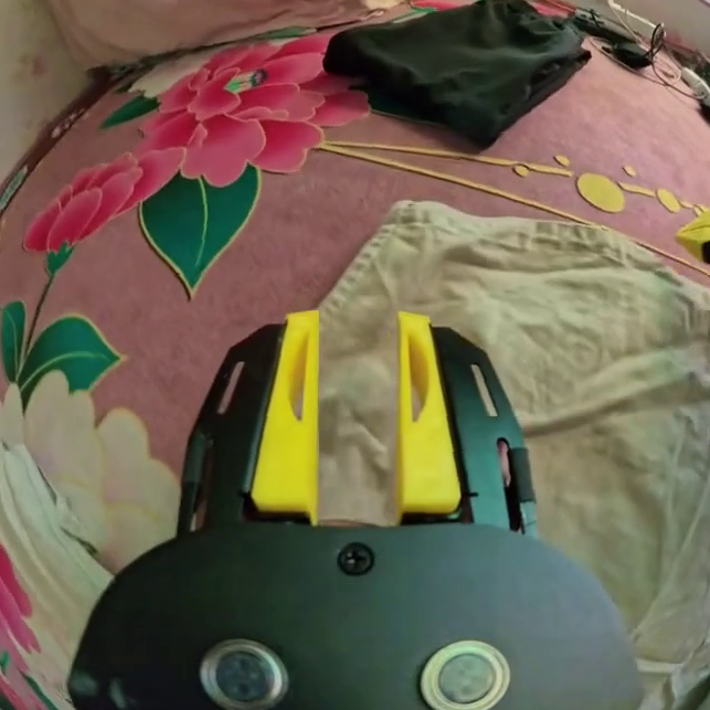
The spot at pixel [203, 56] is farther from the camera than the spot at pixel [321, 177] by 15.6cm.
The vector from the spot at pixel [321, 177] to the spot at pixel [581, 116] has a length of 35.1cm.
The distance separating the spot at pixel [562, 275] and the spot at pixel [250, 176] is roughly 33.1cm.
